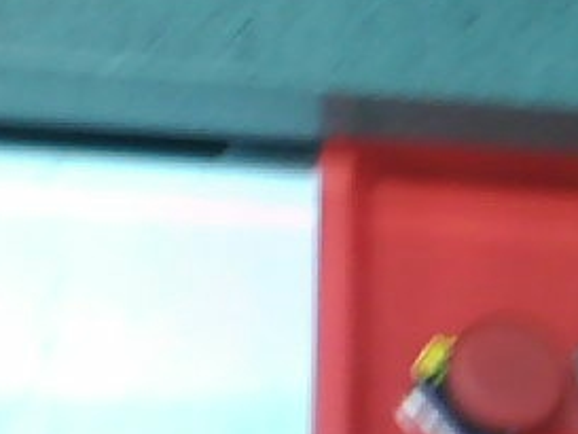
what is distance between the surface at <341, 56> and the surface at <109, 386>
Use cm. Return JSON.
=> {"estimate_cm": 15.4}
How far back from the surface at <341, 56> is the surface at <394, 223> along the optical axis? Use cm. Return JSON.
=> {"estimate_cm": 8.0}
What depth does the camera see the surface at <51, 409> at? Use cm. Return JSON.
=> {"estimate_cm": 38.9}
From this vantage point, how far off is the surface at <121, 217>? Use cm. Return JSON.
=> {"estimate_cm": 42.1}
